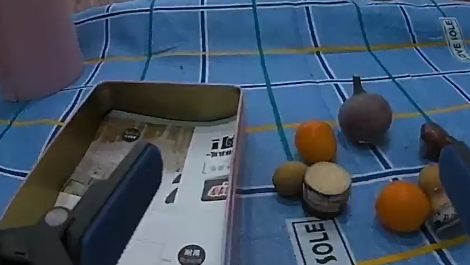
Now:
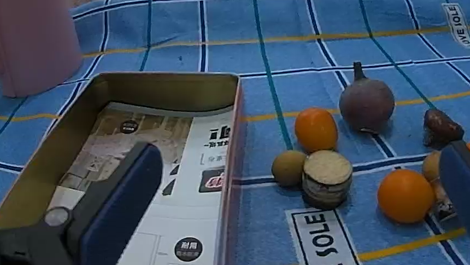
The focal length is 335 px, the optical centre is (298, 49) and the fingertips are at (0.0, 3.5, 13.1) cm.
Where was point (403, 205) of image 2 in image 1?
[400, 215]
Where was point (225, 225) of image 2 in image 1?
[229, 234]
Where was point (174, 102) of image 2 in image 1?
[175, 112]
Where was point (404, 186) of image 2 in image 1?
[401, 196]
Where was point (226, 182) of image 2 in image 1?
[229, 191]
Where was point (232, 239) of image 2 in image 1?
[235, 247]
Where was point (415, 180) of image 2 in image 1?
[411, 191]
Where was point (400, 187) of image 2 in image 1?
[398, 197]
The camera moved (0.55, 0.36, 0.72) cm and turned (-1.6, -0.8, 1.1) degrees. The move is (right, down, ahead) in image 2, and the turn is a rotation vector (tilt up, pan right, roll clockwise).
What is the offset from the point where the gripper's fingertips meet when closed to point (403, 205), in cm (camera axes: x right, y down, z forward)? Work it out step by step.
Same point in image 1: (400, 215)
Lens distortion: too large to triangulate
Depth: about 19.3 cm
Right of the camera: about 6.8 cm
Down from the camera: about 10.1 cm
From the fingertips = (right, down, depth) - fingertips = (6.8, 10.1, 19.3) - (0.0, 3.5, 13.1) = (6.8, 6.6, 6.2) cm
Is that point where the fingertips would close? no
